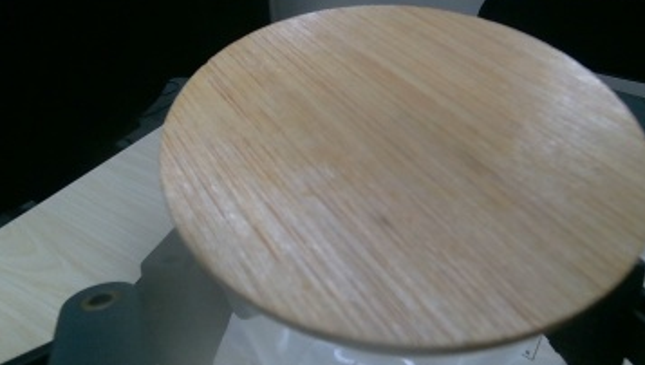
Taking depth into account, what's the distance between the round wooden disc located at 409,177 and the spot at pixel 65,118? Roughly is fine. Say it as you would aloud.

One thousand three hundred sixty-four millimetres

Give the depth of the spot at pixel 65,118 relative to the camera. Roughly is fine. Say it as you would aloud.

One thousand one hundred seventy-nine millimetres

How far away from the viewer does the round wooden disc located at 409,177 sit? Roughly is fine. Say it as you would aloud.

Sixty-six millimetres

